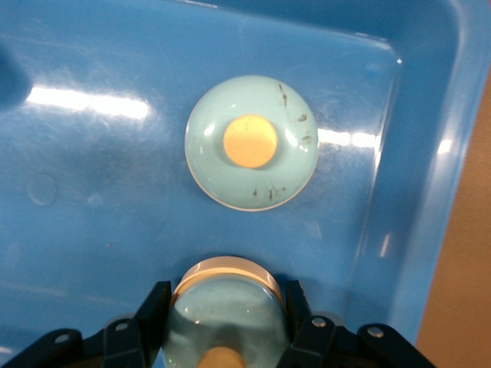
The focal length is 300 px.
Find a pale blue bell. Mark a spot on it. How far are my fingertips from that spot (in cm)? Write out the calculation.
Where the fingertips would meet: pixel (227, 293), depth ≈ 16.4 cm
Pale blue bell: pixel (225, 314), depth ≈ 12.6 cm
Ahead = object depth - fingertip depth = 12.6 - 16.4 = -3.8 cm
Right of the fingertips ≈ 0.2 cm
Down from the fingertips ≈ -0.5 cm
Distance = √(ahead² + right² + down²) = √((-3.8)² + 0.2² + (-0.5)²) = 3.8 cm
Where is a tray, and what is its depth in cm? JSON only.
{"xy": [430, 153], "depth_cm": 12.5}
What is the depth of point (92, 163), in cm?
15.6
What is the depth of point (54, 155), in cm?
15.7
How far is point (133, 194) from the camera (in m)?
0.158
